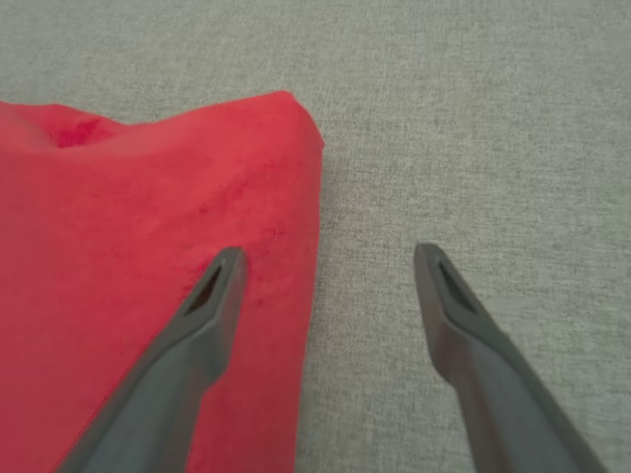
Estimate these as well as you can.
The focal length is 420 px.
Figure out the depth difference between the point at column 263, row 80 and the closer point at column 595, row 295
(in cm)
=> 6.4
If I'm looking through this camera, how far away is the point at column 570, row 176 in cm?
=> 15.0
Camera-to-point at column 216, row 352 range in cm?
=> 8.5
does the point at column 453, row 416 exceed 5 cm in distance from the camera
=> Yes
